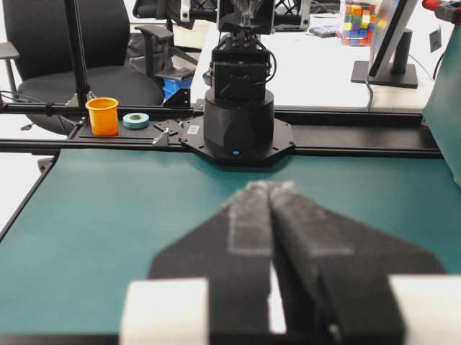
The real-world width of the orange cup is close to 0.048 metres.
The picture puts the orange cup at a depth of 0.806 metres.
